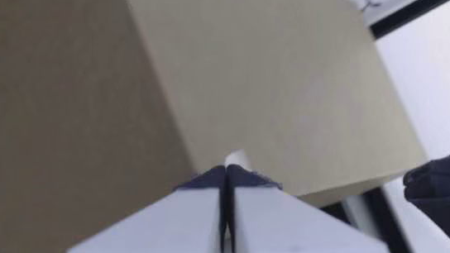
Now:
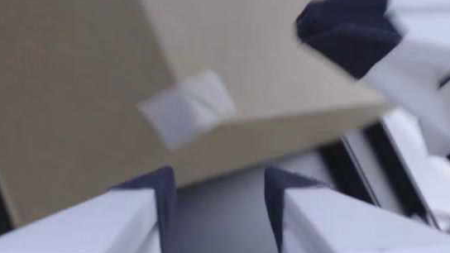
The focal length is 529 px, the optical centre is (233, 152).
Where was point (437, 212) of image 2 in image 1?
out of view
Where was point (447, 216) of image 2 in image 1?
out of view
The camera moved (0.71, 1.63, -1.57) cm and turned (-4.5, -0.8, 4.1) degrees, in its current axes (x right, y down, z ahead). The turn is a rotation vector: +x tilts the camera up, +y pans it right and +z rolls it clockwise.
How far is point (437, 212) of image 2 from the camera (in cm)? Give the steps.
Match in image 1: out of view, so can't triangulate
Depth: about 74.5 cm
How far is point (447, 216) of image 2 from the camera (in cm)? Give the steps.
Match in image 1: out of view, so can't triangulate
Depth: about 73.6 cm
